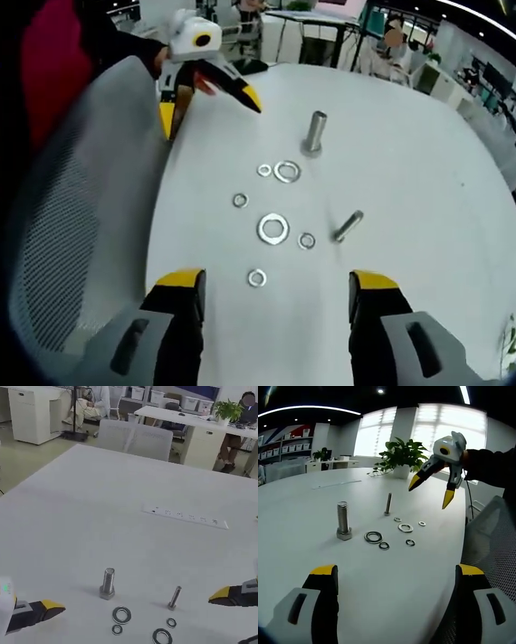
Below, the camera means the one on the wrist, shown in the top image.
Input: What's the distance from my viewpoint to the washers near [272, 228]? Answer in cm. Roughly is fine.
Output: ~21 cm
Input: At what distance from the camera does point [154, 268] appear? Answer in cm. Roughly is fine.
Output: ~18 cm
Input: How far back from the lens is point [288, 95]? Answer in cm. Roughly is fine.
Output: ~37 cm
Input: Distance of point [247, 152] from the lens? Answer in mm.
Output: ~268 mm
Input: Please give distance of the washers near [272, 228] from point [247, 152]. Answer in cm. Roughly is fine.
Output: ~12 cm
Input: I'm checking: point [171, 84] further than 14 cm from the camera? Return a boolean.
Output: True
